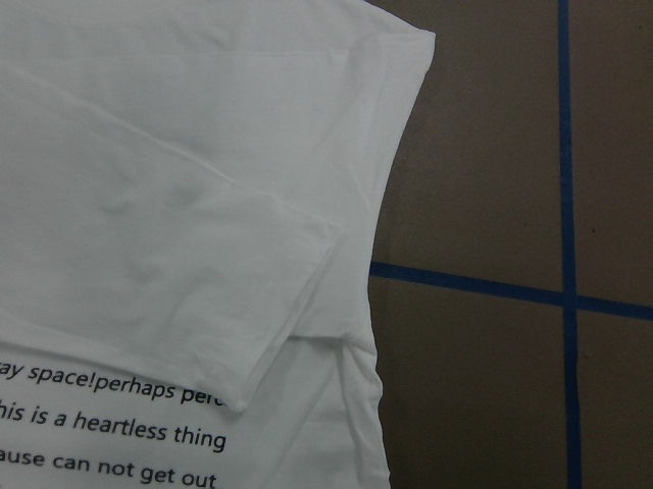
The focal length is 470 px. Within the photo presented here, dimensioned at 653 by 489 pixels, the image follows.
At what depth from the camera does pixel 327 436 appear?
0.28m

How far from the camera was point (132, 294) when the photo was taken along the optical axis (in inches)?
11.30

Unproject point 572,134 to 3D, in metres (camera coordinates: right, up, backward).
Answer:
(0.196, 0.086, -0.377)

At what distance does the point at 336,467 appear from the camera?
0.905 feet

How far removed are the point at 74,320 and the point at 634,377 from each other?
36.5 centimetres

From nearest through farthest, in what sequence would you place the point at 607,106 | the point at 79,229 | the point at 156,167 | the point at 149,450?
the point at 149,450 → the point at 79,229 → the point at 156,167 → the point at 607,106

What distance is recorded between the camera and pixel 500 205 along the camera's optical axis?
13.69 inches

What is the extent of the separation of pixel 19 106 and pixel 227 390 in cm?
23.3

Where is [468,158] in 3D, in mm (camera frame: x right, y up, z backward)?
(106, 64, -356)

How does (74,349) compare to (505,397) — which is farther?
(505,397)

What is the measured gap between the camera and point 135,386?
272 millimetres

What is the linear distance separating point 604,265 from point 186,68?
337 millimetres

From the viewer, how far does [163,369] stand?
0.911ft

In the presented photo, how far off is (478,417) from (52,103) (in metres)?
0.35

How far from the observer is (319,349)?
0.966ft

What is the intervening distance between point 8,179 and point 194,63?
146mm

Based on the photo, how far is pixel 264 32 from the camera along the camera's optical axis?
1.181 ft

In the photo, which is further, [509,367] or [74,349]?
[509,367]

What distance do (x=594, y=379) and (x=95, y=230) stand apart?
0.34 m

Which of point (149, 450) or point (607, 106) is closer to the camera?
point (149, 450)

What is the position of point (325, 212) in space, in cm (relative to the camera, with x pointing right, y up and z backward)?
(-0.1, 2.1, -31.9)

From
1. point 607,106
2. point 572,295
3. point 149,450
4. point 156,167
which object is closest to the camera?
point 149,450

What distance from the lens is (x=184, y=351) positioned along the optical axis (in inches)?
11.09
